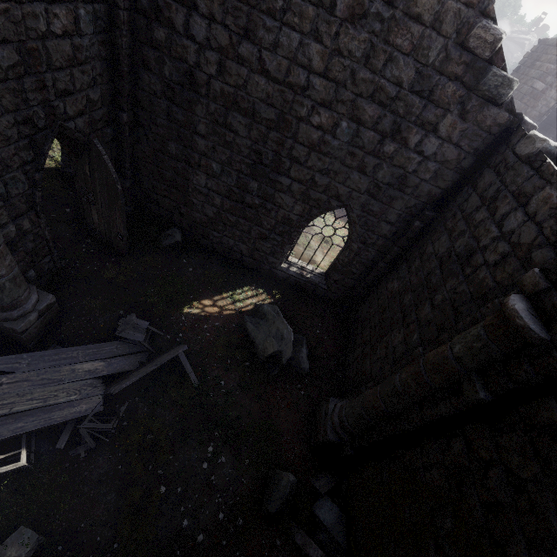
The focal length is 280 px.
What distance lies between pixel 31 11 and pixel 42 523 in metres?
8.53

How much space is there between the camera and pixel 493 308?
4.29m

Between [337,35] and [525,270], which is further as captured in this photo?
[337,35]

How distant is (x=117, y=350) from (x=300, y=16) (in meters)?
8.17

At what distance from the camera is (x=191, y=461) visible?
6.06m

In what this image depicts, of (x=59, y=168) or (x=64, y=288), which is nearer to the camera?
(x=64, y=288)

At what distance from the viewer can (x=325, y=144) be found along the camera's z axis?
6891 millimetres

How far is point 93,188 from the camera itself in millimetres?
7246

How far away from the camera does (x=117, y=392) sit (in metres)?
6.43

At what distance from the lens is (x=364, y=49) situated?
559 cm

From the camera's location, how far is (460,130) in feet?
20.4

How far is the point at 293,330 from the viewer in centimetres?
941

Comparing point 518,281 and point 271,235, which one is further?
point 271,235

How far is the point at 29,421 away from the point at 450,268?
8.92m

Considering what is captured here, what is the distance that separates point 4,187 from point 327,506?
9.28 m

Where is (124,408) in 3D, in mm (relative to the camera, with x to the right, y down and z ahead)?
(-3452, 2907, 6223)

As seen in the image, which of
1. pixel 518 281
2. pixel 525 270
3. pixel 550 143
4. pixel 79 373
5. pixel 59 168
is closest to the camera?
pixel 518 281

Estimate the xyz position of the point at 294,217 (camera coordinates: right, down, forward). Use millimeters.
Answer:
(487, -1857, 8430)

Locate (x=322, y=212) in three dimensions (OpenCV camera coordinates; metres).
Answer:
(1.30, -1.94, 8.23)

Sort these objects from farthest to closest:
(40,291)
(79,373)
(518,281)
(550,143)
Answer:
(40,291), (79,373), (550,143), (518,281)

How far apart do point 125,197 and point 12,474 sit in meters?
7.30

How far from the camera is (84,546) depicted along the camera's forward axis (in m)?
4.90

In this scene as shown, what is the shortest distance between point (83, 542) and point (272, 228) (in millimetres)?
8090
